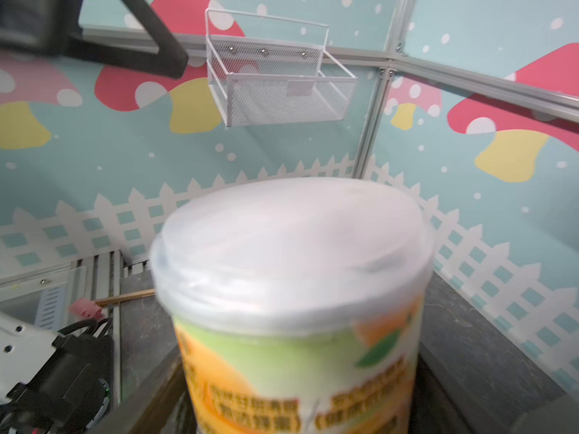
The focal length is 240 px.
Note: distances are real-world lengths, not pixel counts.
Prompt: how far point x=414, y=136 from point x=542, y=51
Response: Approx. 27.8 cm

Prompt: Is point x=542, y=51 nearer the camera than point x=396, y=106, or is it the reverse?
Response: Point x=542, y=51

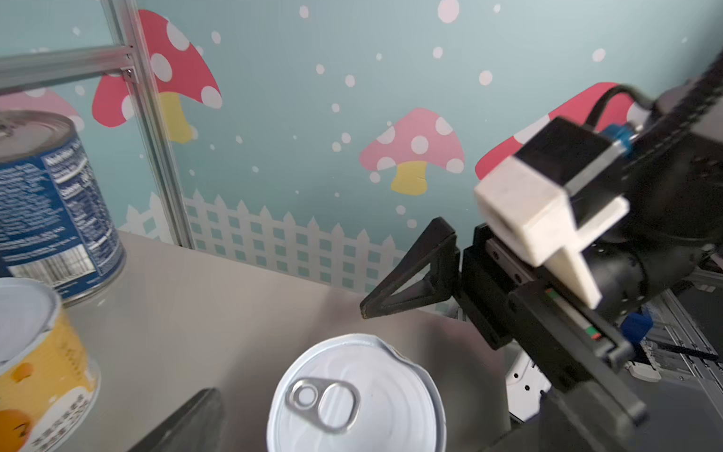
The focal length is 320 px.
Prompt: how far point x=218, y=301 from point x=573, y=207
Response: Approx. 25.2 cm

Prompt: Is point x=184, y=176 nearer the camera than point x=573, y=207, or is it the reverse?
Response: Point x=573, y=207

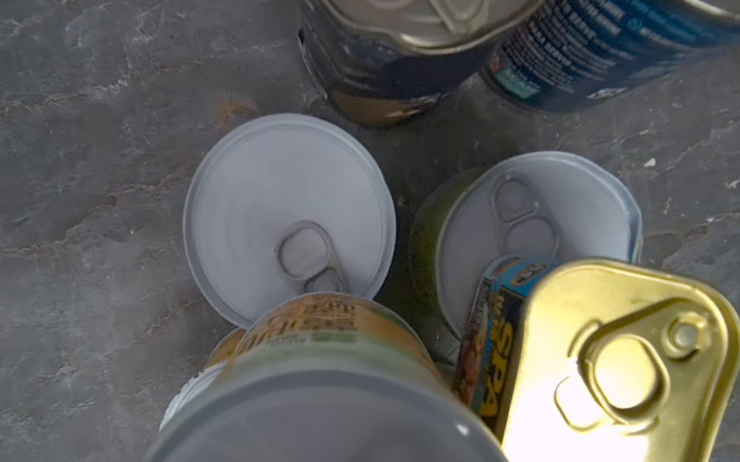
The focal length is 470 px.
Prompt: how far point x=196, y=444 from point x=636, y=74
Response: Approx. 17.1 cm

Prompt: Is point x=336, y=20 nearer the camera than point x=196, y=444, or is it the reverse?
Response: Point x=196, y=444

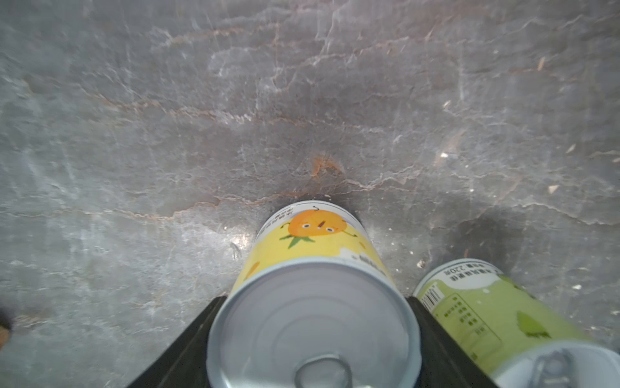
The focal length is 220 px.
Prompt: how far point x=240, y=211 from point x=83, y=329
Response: Approx. 13.8 cm

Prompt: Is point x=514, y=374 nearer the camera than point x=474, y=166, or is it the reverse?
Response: Point x=514, y=374

